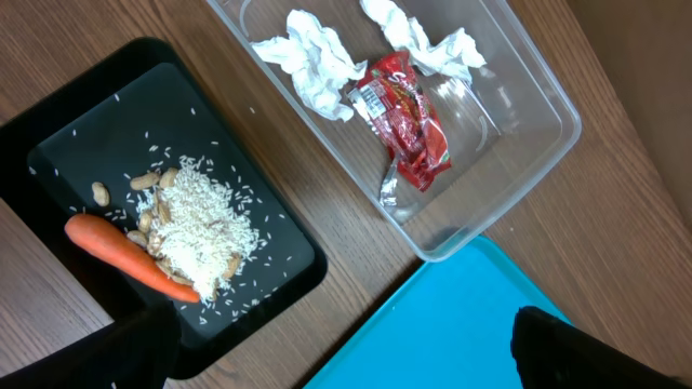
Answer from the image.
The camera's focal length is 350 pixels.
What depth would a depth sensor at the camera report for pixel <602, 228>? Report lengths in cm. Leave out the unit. 42.7
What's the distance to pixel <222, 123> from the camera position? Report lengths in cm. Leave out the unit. 34.2
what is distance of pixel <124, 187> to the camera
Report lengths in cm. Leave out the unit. 33.4
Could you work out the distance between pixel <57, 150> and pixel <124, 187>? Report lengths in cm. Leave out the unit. 6.6
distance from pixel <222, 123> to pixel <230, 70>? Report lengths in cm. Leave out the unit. 5.4
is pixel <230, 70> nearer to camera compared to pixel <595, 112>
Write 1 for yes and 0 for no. 1
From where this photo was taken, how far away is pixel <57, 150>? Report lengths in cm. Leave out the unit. 32.2
